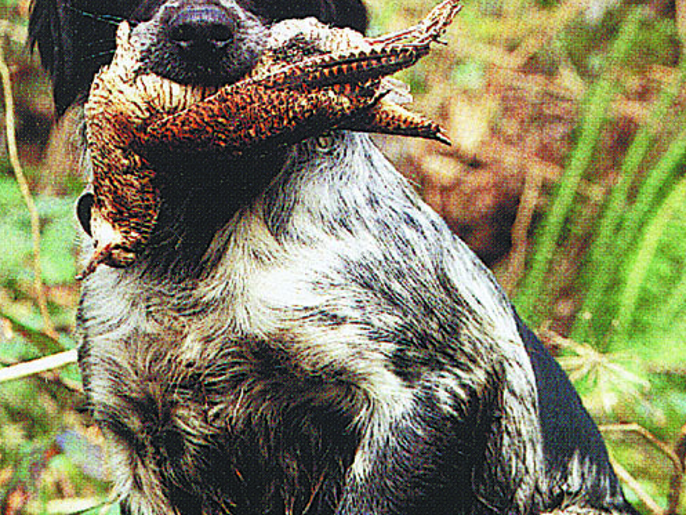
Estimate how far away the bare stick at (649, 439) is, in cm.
407.0
